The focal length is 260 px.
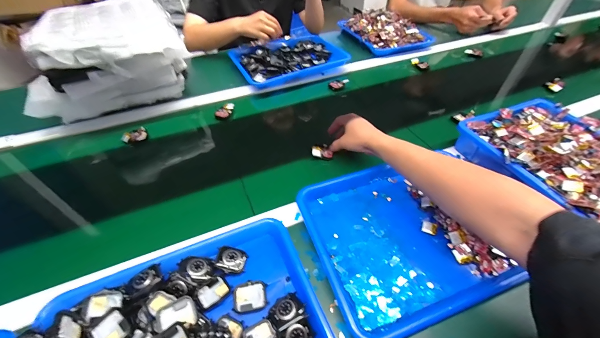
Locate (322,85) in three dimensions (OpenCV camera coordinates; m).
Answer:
(0.065, -0.240, 0.740)

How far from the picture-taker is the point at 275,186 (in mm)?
574

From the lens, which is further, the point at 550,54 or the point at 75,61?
the point at 550,54

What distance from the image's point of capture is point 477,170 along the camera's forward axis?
13.65 inches

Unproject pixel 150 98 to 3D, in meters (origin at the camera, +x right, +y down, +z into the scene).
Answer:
(-0.384, -0.180, 0.659)

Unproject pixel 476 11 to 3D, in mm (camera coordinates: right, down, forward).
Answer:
(630, -563, 914)

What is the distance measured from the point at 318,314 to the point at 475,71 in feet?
3.491

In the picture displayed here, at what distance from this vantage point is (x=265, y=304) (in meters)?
0.344

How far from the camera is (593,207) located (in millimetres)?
368

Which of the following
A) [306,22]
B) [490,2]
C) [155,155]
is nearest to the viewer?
[155,155]

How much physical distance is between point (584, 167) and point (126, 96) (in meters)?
0.927

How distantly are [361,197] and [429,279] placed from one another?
16.1cm

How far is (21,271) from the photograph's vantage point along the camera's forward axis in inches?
22.96

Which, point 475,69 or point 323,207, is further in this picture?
point 475,69

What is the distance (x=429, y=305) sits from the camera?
13.66 inches

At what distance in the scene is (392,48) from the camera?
2.791ft

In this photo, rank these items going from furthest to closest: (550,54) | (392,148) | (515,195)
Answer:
(550,54)
(392,148)
(515,195)

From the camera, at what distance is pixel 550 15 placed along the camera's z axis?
1.083m

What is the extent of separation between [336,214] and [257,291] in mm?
176

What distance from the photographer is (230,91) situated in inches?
28.10

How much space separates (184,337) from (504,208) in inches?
16.01

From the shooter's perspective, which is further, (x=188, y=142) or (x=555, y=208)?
(x=188, y=142)

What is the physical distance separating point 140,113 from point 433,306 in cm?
75.7
